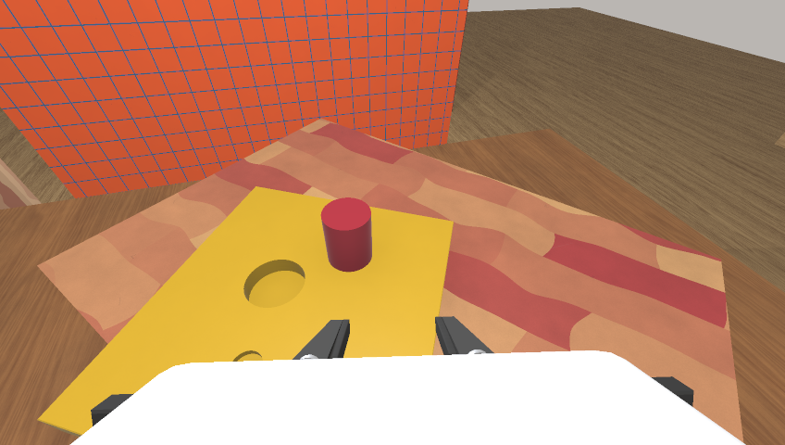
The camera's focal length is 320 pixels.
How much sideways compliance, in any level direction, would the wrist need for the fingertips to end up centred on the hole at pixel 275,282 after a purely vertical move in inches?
5 in
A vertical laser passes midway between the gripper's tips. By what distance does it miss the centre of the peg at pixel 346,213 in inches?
4 in
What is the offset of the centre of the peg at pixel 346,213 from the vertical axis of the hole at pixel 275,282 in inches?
2 in
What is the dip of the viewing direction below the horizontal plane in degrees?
43 deg
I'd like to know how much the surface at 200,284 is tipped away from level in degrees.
0 deg
